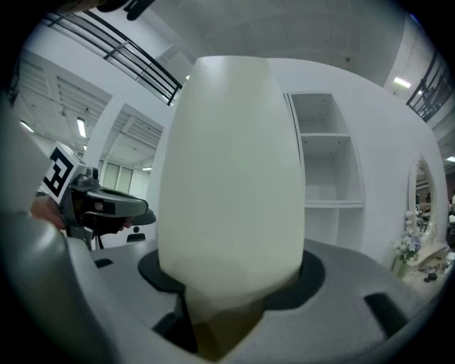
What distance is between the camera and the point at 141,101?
1281 mm

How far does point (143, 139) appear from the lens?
2.368 metres

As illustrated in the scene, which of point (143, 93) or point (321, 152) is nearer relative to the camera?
point (321, 152)

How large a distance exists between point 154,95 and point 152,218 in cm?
212.5

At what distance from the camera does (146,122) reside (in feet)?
5.264

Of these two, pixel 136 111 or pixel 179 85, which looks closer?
pixel 136 111

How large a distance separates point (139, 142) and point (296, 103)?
3708mm

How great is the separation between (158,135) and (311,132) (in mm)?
2891

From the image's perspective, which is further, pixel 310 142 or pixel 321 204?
pixel 310 142

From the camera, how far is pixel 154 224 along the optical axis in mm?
874

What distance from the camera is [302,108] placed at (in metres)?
0.535

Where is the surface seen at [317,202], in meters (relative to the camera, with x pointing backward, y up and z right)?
(-0.349, -0.096, 0.356)

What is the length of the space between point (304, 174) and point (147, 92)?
252.3cm

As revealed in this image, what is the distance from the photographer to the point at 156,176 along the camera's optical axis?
1.404 m

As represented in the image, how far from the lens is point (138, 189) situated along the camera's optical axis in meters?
5.207

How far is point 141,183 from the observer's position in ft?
17.252

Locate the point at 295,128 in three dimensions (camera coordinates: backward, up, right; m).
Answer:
(-0.442, 0.245, 0.327)

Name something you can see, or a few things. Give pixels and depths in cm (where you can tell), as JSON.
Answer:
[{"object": "slab", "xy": [231, 178]}, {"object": "shelf", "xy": [323, 172], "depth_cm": 53.0}]
